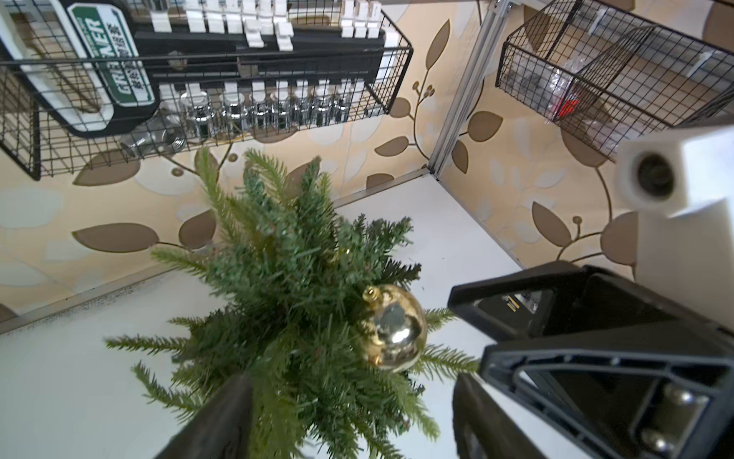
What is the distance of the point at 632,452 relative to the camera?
4.62 inches

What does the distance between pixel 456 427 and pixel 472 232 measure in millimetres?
658

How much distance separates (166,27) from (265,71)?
8.0cm

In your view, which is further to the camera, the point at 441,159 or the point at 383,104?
the point at 441,159

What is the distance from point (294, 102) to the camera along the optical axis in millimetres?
302

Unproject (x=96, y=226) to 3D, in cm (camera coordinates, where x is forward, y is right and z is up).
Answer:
(42.6, -43.6, 0.5)

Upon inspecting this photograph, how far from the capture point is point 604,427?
4.90 inches

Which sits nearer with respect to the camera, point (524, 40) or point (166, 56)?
point (166, 56)

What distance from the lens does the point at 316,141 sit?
560 millimetres

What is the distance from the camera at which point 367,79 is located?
0.320 meters

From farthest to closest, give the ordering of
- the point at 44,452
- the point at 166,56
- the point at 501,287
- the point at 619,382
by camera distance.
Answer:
the point at 44,452, the point at 166,56, the point at 501,287, the point at 619,382

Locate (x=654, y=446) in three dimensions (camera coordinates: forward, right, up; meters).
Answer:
(0.113, 0.111, -0.079)

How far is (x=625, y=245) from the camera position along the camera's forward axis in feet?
1.800

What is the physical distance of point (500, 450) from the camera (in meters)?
0.067

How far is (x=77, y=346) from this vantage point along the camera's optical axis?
426 millimetres

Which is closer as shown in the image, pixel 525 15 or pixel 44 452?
pixel 44 452

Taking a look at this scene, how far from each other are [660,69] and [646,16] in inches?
3.03

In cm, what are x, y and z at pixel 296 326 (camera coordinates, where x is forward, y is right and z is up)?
(18.4, -4.8, -6.0)

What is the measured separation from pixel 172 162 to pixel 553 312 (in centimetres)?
51.5

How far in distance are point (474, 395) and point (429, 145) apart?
77.0 cm

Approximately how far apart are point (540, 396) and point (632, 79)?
0.536 metres

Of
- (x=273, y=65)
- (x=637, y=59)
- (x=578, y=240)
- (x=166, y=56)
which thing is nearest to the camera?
(x=166, y=56)

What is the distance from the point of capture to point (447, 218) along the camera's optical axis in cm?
72.4
